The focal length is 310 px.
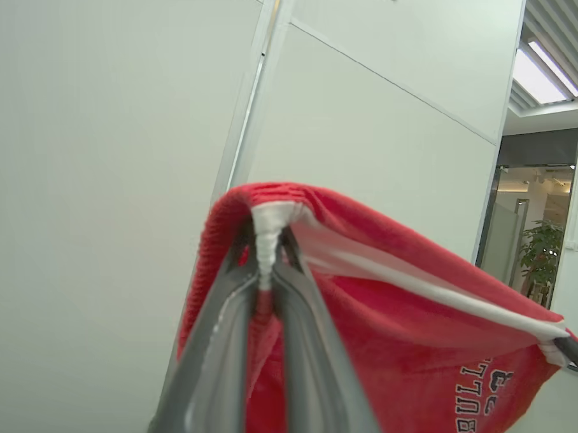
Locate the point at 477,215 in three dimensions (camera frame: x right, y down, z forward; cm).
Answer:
(75.0, -0.6, 133.0)

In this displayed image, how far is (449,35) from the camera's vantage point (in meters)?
1.15

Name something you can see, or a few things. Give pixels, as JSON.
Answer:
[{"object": "ceiling light", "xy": [540, 78]}]

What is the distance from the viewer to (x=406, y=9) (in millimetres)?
1022

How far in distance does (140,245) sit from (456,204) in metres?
1.14

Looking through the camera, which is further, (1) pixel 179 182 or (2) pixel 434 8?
(2) pixel 434 8

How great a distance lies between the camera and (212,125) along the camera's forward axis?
69.9cm

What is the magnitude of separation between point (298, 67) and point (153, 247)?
59.2cm

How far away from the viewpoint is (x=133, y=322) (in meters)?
0.64

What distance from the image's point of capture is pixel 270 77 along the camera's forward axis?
30.60 inches

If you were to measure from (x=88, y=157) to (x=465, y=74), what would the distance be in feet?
4.32

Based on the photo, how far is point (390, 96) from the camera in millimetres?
1020

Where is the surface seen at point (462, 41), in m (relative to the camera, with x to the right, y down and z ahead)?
(0.643, -0.652, 1.198)

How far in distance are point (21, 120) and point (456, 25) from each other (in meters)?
1.39

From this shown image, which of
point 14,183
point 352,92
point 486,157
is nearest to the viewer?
point 14,183

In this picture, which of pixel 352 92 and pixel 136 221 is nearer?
pixel 136 221

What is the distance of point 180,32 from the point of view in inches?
25.12

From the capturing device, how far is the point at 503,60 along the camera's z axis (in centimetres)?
136.7
